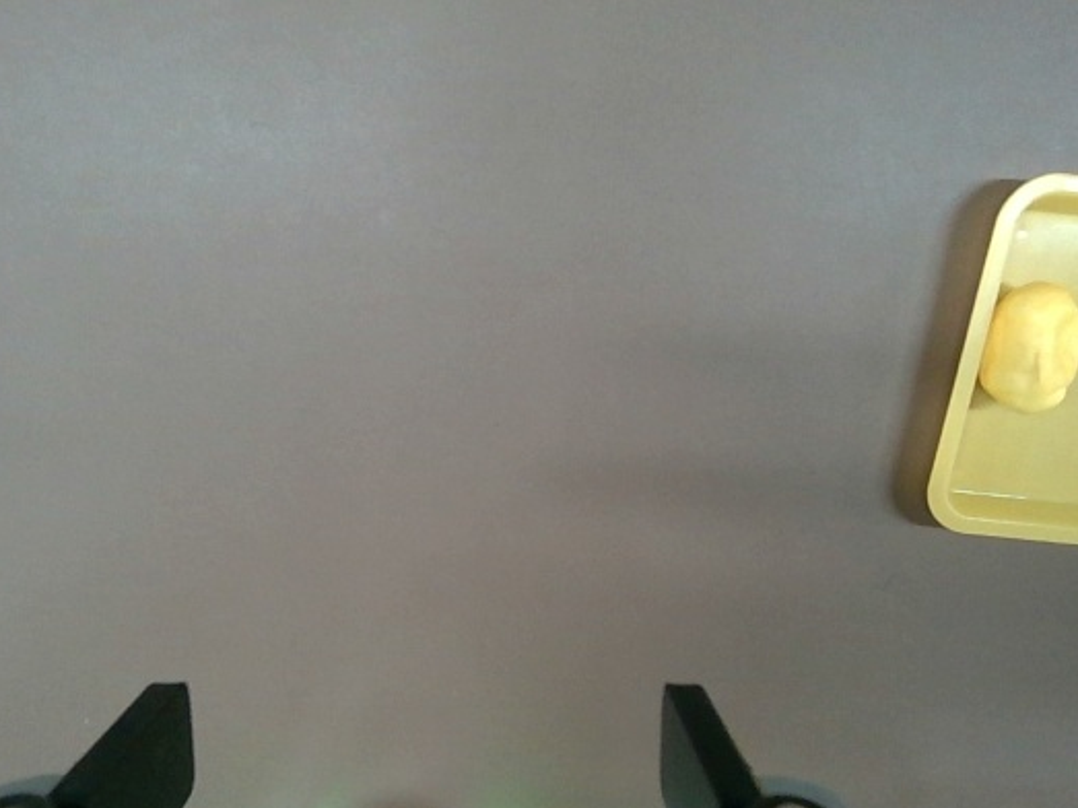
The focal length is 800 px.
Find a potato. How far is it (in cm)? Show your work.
Location: (1033, 343)
Opposite edges: (1018, 409), (1049, 283)
Apparent span = sqrt((1049 - 1018)**2 + (409 - 283)**2) = 130 px
Real span ~ 8.9 cm
Depth = focal length * real span / apparent span = 800 * 8.9 / 130 = 54.8 cm
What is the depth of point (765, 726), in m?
0.671
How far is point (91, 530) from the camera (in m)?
0.656
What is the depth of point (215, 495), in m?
0.643
